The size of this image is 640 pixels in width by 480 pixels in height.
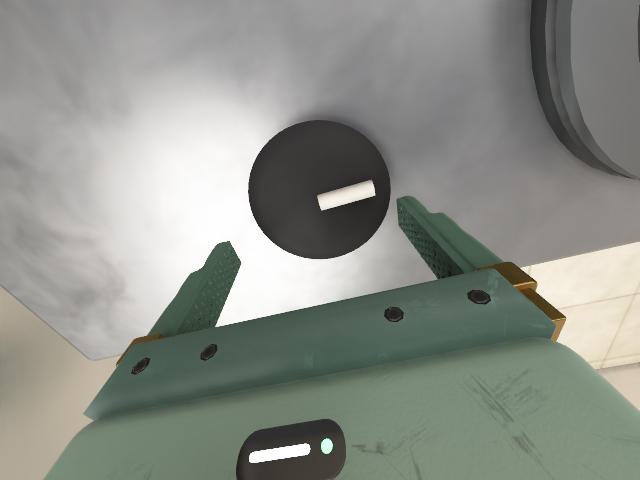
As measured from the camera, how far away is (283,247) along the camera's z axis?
0.523ft

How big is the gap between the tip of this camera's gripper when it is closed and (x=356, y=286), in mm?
89

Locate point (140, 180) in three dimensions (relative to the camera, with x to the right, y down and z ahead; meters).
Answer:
(-0.132, -0.044, 0.168)

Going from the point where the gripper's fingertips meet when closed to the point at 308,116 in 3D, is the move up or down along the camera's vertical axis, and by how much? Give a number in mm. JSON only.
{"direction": "up", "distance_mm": 76}

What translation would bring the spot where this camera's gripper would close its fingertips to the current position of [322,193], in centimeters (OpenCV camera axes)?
(0.6, -2.3, -1.5)

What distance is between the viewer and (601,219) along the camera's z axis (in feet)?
0.61

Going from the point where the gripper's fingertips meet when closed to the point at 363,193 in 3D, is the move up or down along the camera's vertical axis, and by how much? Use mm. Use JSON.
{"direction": "up", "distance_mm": 22}

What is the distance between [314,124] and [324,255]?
8.3 cm

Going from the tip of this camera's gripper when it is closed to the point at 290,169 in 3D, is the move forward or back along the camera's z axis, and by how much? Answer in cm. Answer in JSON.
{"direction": "back", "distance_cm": 2.2}

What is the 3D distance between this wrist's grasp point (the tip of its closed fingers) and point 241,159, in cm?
7.4

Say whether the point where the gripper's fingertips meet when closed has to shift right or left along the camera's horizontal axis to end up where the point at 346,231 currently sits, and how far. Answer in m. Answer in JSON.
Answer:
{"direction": "right", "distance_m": 0.021}

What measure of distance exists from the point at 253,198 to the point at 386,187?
8.2 cm

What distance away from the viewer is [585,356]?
5.022 ft

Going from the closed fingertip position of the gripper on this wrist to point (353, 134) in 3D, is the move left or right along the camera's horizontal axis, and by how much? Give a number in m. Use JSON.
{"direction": "right", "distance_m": 0.023}

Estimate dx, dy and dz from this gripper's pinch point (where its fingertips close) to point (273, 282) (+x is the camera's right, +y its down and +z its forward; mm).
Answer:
(-39, 45, 61)

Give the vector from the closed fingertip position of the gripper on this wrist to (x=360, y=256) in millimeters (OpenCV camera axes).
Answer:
(40, 19, 48)

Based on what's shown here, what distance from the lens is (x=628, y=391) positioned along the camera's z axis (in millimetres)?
1457

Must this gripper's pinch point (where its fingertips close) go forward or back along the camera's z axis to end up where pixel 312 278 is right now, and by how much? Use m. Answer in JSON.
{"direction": "forward", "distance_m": 0.059}

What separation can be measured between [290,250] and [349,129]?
85mm

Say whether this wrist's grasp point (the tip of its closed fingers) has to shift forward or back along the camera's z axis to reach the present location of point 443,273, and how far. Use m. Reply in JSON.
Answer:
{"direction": "back", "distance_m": 0.057}
